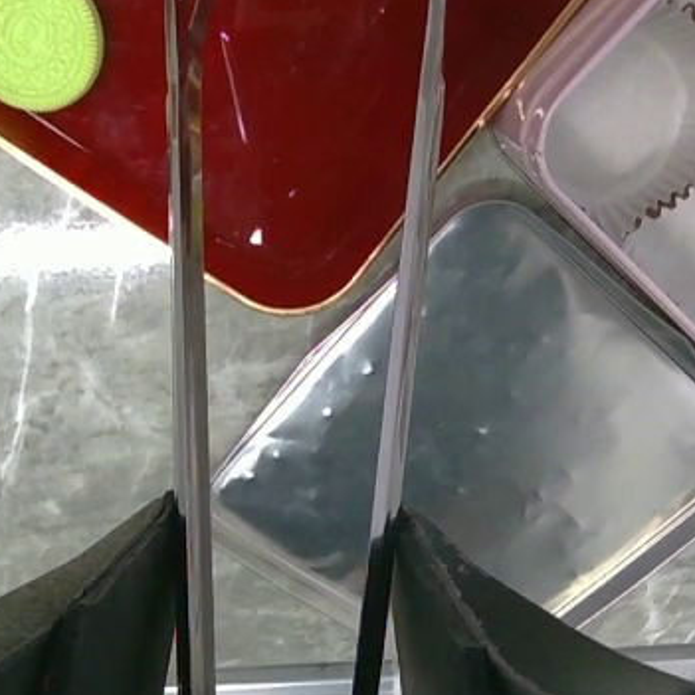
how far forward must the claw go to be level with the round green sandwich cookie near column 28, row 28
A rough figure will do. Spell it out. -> one hundred fifty-eight millimetres
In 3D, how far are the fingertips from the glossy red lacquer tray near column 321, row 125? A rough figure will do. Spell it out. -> one hundred fifty-nine millimetres
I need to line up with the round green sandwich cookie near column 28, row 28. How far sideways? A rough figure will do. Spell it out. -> eighty-four millimetres left
